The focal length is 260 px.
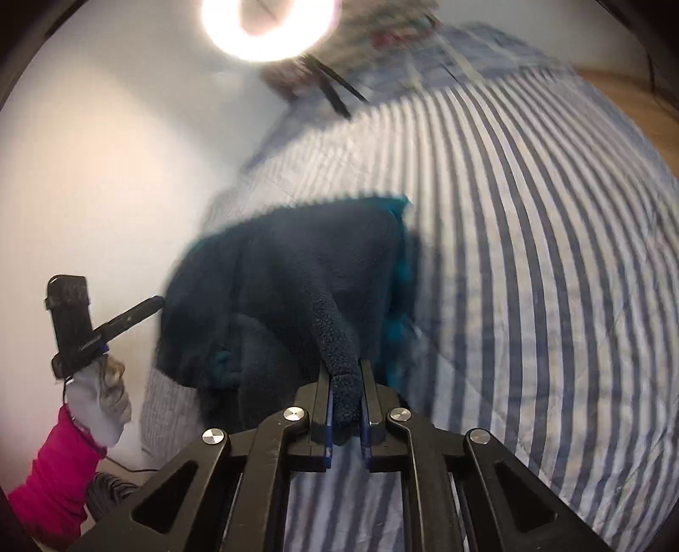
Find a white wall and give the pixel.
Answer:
(106, 169)

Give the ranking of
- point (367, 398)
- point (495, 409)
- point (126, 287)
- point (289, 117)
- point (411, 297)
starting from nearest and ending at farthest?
1. point (367, 398)
2. point (495, 409)
3. point (411, 297)
4. point (126, 287)
5. point (289, 117)

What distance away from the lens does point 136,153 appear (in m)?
0.537

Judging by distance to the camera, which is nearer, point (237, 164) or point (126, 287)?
point (126, 287)

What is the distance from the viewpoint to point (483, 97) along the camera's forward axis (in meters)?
0.286

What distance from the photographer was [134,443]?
1.455ft

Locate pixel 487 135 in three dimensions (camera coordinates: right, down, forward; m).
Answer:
(0.193, -0.205, 0.252)

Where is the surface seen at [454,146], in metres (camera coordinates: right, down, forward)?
(0.149, -0.188, 0.271)

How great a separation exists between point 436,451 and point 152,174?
0.892 meters

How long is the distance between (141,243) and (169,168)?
0.837 ft

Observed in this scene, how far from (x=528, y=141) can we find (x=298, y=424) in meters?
0.358

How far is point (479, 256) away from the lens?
19.8cm

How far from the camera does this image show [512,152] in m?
0.222

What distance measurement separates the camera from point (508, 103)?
0.823ft

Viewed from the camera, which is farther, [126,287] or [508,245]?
[126,287]

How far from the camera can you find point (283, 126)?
794mm

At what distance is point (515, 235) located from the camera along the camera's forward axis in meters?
0.184
